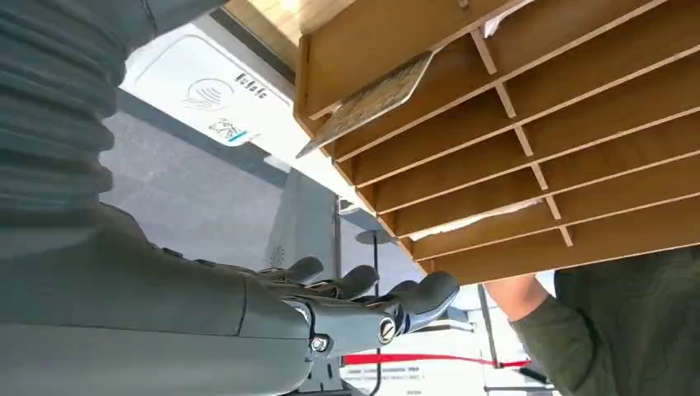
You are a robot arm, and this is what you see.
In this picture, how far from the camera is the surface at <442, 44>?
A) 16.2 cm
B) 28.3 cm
A

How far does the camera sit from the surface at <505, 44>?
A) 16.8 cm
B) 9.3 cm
A

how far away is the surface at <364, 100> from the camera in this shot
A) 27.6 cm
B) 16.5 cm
B

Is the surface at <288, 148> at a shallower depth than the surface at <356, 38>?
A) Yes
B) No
B

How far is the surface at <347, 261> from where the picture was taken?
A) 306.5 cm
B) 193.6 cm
A

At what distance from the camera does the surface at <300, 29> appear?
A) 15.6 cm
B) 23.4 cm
B

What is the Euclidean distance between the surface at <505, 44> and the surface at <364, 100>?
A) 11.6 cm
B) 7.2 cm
B

